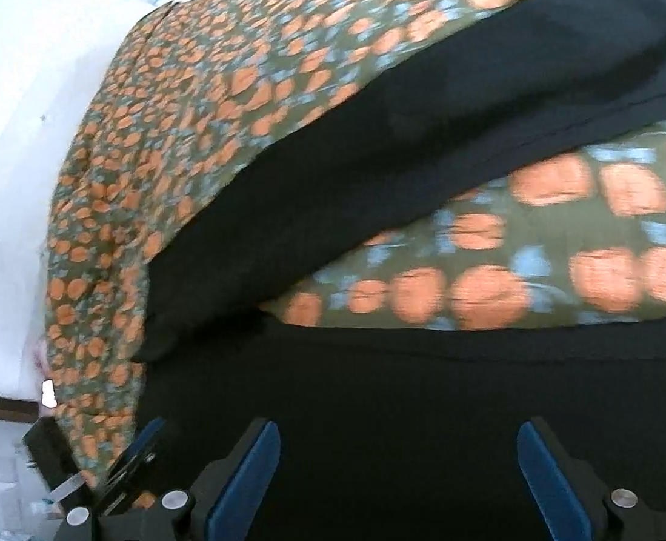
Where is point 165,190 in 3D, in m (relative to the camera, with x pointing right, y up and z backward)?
(-0.325, 0.160, -0.658)

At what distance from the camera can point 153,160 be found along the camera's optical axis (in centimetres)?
77.0

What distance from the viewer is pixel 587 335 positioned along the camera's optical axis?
0.522 ft

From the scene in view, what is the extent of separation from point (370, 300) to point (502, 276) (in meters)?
0.097

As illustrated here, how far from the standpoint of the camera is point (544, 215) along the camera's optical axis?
0.194 metres

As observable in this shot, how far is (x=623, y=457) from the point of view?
121 millimetres

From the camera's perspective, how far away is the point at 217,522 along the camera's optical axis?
6.4cm

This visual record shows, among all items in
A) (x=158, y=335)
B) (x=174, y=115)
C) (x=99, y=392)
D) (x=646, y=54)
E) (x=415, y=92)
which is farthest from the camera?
(x=174, y=115)

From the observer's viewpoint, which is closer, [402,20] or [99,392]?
[402,20]

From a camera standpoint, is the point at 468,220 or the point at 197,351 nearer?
the point at 468,220

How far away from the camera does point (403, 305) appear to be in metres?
0.245

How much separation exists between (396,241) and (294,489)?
207mm

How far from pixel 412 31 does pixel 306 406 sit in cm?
36.9

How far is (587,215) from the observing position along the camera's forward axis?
176 mm

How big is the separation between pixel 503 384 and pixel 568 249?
8.6 cm

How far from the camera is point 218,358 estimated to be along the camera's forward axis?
364mm

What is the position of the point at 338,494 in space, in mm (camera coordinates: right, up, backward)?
(-1, -156, -228)

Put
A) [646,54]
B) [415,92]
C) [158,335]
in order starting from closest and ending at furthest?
[646,54]
[415,92]
[158,335]

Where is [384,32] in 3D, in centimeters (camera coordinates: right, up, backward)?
(4.4, 27.0, -35.5)

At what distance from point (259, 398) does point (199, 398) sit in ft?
0.367

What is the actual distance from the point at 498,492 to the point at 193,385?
338 mm

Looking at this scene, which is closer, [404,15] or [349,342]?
[349,342]

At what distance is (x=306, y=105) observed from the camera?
1.350ft
